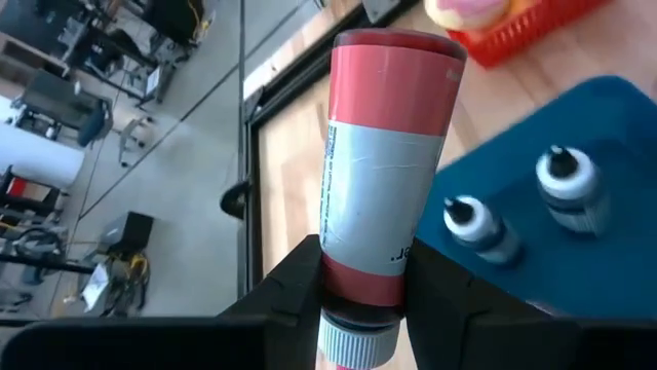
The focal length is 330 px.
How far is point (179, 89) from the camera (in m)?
3.697
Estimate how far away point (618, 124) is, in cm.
25.3
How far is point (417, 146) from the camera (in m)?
0.076
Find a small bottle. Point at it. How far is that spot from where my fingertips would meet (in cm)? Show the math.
Where the fingertips would meet: at (362, 246), depth: about 11.0 cm
Small bottle: at (477, 227), depth: about 21.4 cm
Forward = object depth - fingertip depth = 21.4 - 11.0 = 10.4 cm
Right of the fingertips: about 8.4 cm
Down from the fingertips: about 0.6 cm
Distance = sqrt(forward^2 + right^2 + down^2) = sqrt(10.4^2 + 8.4^2 + 0.6^2) = 13.4 cm
